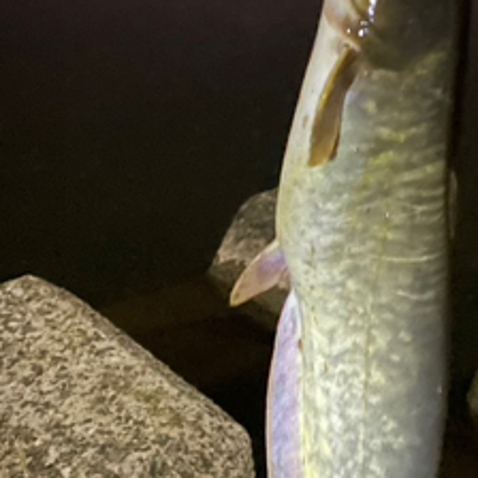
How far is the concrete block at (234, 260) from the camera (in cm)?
129.8
